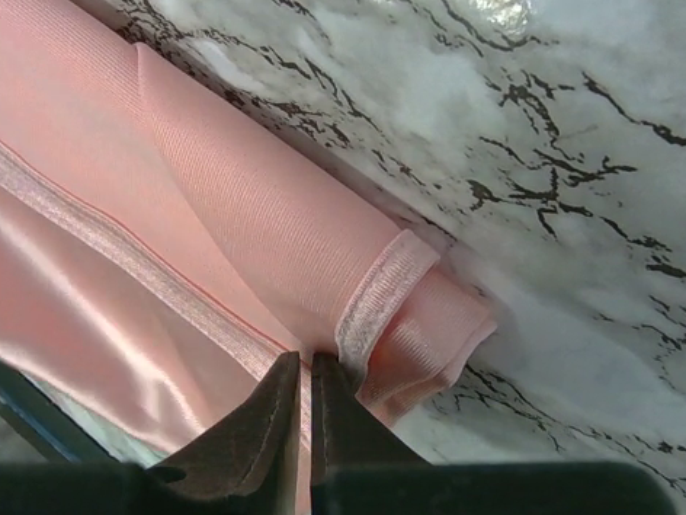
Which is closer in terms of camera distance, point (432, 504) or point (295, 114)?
point (432, 504)

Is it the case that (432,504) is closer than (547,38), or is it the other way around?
(432,504)

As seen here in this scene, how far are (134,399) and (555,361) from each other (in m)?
0.158

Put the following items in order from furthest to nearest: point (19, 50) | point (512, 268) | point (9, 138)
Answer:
point (9, 138) > point (19, 50) > point (512, 268)

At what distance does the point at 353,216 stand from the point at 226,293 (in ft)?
0.176

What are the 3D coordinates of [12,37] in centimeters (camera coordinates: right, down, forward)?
(-7.8, -5.2, 13.5)

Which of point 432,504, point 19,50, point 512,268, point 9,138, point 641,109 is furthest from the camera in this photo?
point 9,138

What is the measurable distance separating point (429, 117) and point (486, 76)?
0.040 feet

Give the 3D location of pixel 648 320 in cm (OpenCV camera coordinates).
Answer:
(5.1, 1.1, 9.5)

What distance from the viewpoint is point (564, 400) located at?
4.54 inches

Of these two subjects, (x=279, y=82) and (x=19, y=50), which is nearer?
(x=279, y=82)

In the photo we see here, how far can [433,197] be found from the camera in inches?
4.15

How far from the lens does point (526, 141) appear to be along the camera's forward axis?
9.0 centimetres

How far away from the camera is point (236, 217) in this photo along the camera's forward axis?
0.390ft

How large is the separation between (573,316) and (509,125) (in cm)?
3.7

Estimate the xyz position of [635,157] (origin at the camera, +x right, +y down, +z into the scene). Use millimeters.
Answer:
(42, -14, 83)

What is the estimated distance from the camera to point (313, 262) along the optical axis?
0.372ft

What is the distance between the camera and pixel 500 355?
0.118 metres

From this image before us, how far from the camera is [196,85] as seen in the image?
0.393 feet

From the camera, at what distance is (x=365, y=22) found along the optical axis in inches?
3.70

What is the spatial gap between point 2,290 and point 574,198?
0.201m

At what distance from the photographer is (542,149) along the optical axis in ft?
0.294

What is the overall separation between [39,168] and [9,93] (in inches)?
0.89
